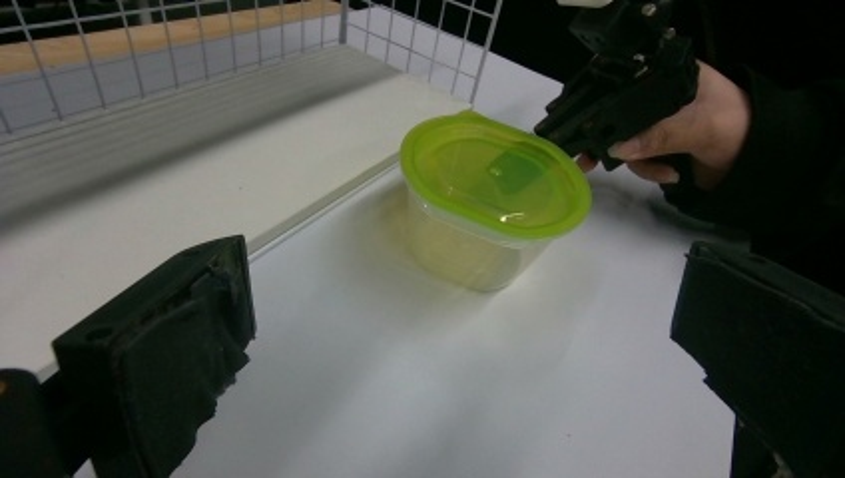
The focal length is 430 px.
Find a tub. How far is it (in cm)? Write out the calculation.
Position in the image: (493, 200)
Edges: (411, 248), (539, 139)
Apparent span = √((539 - 411)² + (248 - 139)²) = 168 px
Actual span ≈ 10.0 cm
Depth = focal length × actual span / apparent span = 430 × 10.0 / 168 = 25.6 cm
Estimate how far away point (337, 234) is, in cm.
25.9
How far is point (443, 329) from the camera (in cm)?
22.4
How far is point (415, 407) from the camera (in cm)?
19.1
